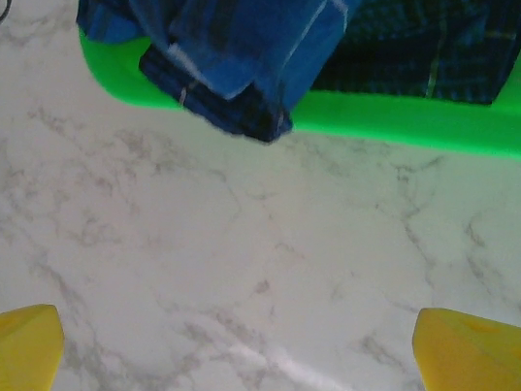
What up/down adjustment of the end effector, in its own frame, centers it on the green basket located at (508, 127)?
Go 2.7 centimeters up.
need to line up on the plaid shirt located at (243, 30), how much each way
Shift 0.1 centimeters to the right and 6.4 centimeters up.
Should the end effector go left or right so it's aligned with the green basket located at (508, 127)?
That's right.
